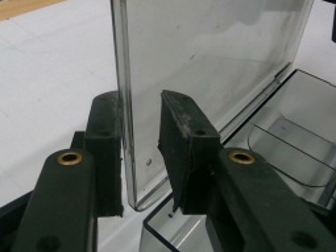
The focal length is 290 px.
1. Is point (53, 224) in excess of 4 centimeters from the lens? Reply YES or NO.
YES
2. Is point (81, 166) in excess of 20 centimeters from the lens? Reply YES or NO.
NO
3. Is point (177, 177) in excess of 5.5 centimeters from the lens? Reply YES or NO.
YES
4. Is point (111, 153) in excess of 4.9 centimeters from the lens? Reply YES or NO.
YES
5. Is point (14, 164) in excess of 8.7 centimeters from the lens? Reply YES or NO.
YES
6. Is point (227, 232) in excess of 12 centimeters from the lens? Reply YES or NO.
NO
